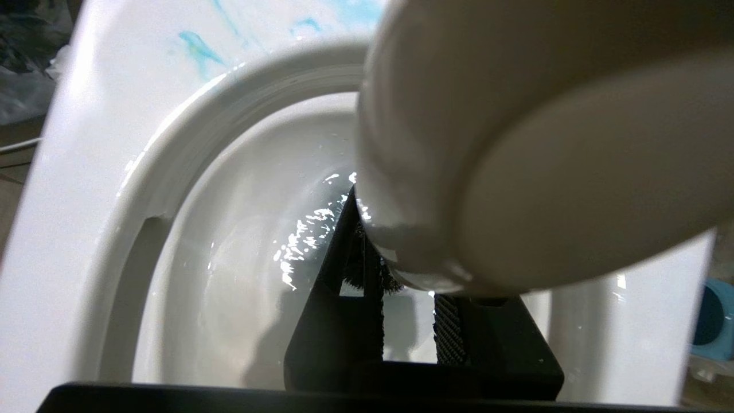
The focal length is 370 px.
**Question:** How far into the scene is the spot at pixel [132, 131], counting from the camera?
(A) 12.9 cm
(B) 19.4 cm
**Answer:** B

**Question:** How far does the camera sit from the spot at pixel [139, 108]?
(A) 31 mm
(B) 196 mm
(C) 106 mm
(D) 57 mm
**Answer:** B

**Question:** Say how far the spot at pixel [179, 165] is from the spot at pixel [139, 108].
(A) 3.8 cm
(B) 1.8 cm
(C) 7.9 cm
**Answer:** A

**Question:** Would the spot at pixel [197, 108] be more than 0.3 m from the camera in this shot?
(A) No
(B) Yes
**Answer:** A

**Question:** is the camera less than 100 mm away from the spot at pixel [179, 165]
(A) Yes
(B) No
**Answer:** B

